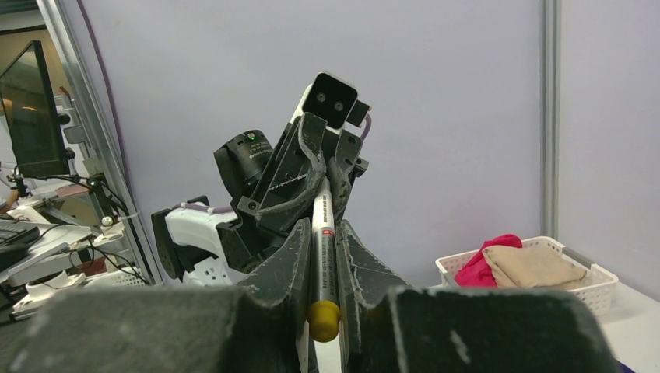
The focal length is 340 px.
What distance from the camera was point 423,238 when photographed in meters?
0.880

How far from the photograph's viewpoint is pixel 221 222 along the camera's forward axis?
414 millimetres

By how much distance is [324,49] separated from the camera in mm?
719

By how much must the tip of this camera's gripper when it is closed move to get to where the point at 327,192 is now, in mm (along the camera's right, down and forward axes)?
(1, -14, 41)

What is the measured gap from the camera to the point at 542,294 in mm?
34

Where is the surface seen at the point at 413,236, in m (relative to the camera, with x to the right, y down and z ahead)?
(0.221, 0.128, 0.873)

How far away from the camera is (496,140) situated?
83.8 centimetres

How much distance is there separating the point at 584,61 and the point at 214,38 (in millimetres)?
791

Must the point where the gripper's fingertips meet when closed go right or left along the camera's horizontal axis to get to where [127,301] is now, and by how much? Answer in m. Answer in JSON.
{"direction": "left", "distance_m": 0.019}

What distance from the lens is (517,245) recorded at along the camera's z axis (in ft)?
2.593

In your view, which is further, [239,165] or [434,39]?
[434,39]

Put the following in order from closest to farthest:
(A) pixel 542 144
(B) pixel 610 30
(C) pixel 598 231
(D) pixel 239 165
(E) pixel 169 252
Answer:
1. (D) pixel 239 165
2. (E) pixel 169 252
3. (B) pixel 610 30
4. (C) pixel 598 231
5. (A) pixel 542 144

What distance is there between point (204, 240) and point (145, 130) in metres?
0.380

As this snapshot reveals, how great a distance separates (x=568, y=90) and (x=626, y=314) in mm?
494

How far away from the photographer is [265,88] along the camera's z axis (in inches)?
28.39

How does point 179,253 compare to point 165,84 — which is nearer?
point 179,253

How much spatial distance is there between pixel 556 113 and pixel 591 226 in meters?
0.286

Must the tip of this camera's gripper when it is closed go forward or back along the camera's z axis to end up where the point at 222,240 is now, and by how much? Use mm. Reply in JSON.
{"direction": "forward", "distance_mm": 245}

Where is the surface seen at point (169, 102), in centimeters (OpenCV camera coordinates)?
(-33.2, -17.7, 69.9)

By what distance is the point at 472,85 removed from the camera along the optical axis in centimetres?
79.1

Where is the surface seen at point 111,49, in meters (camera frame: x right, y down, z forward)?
(-0.429, -0.274, 0.659)

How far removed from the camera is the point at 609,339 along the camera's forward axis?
2.012ft

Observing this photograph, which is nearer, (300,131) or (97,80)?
(300,131)

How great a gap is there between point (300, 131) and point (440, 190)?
0.667 m

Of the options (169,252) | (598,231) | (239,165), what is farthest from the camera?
(598,231)

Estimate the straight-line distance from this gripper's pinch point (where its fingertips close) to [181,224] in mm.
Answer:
396

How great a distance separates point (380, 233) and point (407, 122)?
0.928 feet
